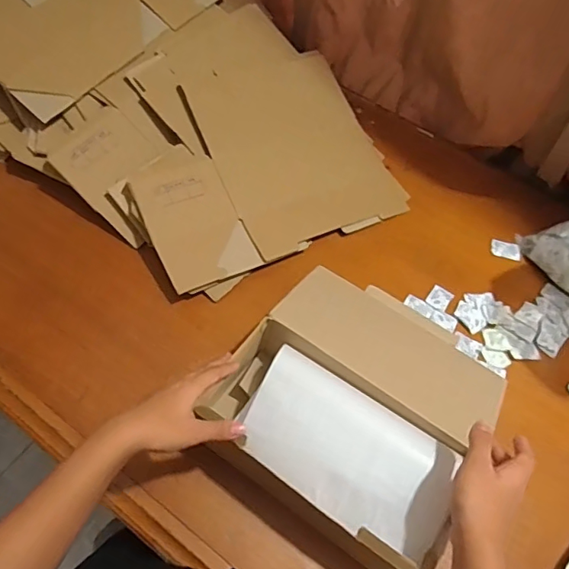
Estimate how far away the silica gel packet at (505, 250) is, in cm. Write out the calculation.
Edge pixels: (490, 248), (521, 255)
Physical span ~ 4.9 cm
Apparent span = sqrt((521 - 490)**2 + (255 - 248)**2) = 32 px
Focal length ~ 490 px
Depth = focal length * physical span / apparent span = 490 * 4.9 / 32 = 75.0 cm
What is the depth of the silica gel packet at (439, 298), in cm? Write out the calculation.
Edge pixels: (429, 292), (449, 304)
Physical span ~ 3.3 cm
Apparent span = sqrt((449 - 429)**2 + (304 - 292)**2) = 23 px
Depth = focal length * physical span / apparent span = 490 * 3.3 / 23 = 70.3 cm
